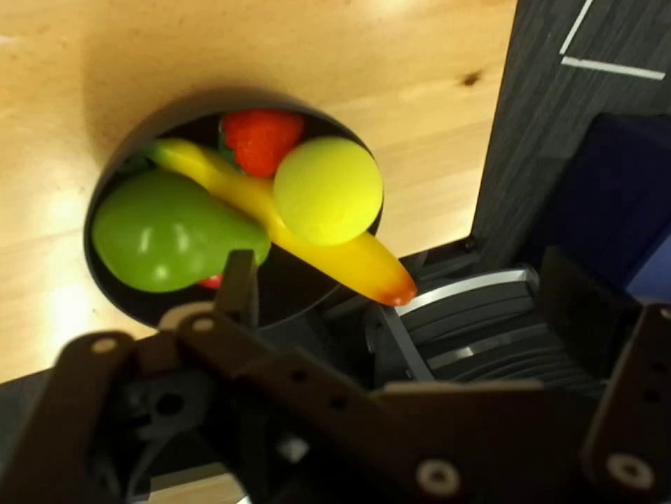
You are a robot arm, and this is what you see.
The real-world width of the yellow-green ball is close to 62 mm.
From where the picture was taken, the banana is about 305 mm away.
In terms of distance to the camera, between the black bowl and the yellow-green ball the larger belongs to the black bowl.
